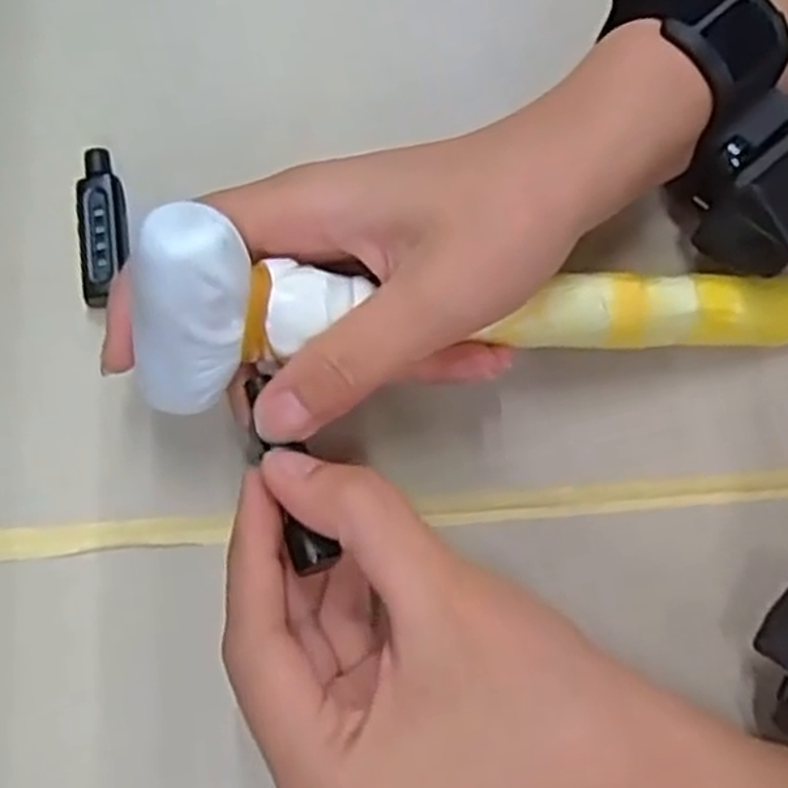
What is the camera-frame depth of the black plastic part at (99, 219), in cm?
33.1
